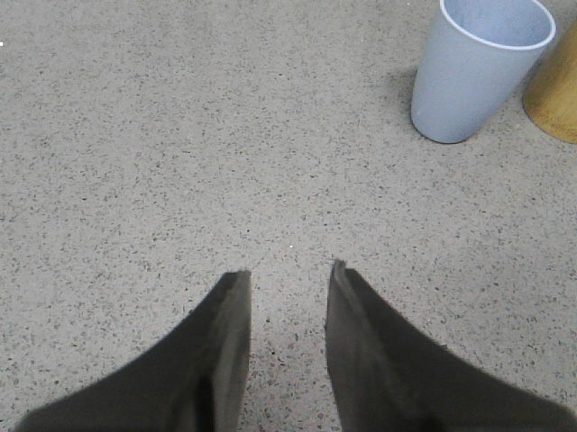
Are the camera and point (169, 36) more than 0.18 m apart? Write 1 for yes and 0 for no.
1

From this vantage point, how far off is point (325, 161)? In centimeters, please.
About 35.0 cm.

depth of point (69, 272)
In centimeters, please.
Estimated at 28.1 cm.

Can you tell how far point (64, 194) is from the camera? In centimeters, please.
That's 31.3 cm.

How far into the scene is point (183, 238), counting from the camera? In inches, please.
Depth: 11.8 in.

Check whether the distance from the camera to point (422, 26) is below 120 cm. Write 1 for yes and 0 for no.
1

